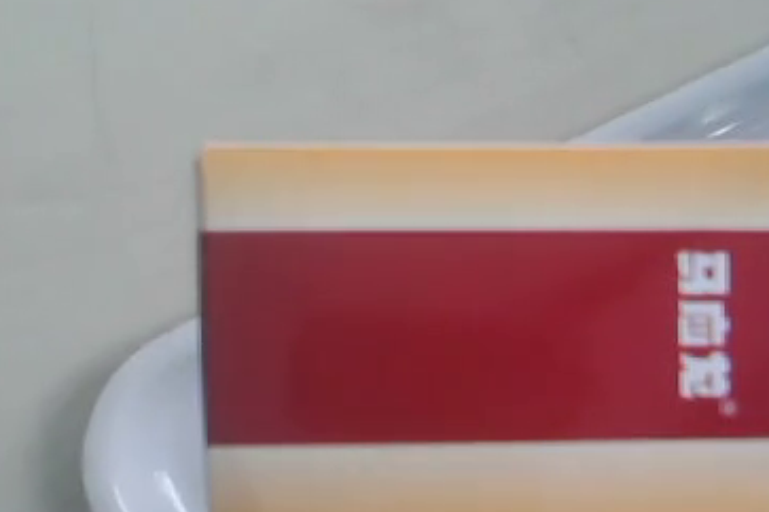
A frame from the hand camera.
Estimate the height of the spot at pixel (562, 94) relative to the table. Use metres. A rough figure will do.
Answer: approximately 0.00 metres
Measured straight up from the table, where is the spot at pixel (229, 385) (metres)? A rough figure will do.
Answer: approximately 0.15 metres
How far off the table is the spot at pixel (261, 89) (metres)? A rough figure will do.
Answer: approximately 0.00 metres
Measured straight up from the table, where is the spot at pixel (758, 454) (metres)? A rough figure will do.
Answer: approximately 0.16 metres
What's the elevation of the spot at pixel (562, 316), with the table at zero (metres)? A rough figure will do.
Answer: approximately 0.15 metres
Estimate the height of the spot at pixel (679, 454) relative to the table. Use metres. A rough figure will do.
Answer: approximately 0.16 metres
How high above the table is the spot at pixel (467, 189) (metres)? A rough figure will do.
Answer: approximately 0.15 metres
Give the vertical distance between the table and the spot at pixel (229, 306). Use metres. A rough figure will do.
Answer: approximately 0.15 metres
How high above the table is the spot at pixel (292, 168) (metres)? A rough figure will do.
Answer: approximately 0.15 metres
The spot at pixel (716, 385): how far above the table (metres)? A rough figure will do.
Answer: approximately 0.16 metres
